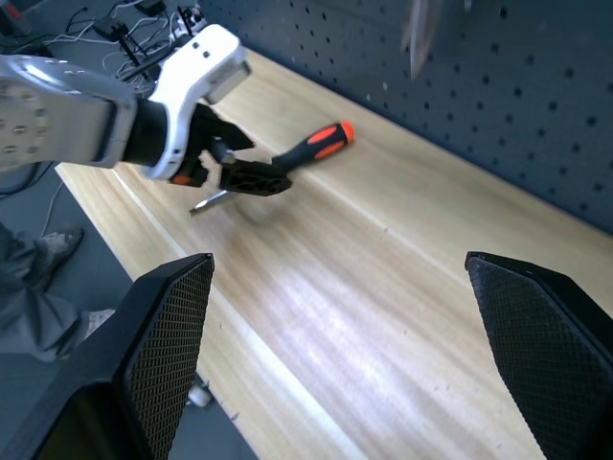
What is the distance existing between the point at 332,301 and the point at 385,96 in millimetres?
215

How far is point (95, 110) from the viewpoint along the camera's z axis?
0.244m

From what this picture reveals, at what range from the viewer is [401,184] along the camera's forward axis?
347mm

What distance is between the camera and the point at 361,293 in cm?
29.8

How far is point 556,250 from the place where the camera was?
0.939 feet

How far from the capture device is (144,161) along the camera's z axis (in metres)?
0.289

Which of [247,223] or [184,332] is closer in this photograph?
[184,332]

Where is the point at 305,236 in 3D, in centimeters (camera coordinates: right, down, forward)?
(0.3, 0.8, 33.8)

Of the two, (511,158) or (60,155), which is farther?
(511,158)

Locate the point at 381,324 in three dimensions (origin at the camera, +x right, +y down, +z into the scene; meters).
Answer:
(0.060, 0.073, 0.283)

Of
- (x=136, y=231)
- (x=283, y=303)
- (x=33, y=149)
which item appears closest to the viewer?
(x=33, y=149)

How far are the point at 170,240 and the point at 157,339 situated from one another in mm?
320

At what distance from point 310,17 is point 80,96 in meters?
0.248

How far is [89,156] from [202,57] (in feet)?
0.379

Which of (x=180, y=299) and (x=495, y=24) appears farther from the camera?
(x=495, y=24)

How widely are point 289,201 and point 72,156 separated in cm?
18.3

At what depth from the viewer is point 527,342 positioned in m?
0.076

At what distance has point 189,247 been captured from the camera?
1.177 feet

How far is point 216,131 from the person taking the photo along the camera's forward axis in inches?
12.59

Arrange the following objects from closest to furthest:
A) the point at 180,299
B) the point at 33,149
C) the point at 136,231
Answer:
the point at 180,299, the point at 33,149, the point at 136,231

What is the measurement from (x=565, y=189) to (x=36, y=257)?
58.32 inches

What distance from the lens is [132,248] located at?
0.374m

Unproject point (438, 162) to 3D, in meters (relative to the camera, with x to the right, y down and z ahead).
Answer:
(0.128, -0.061, 0.354)
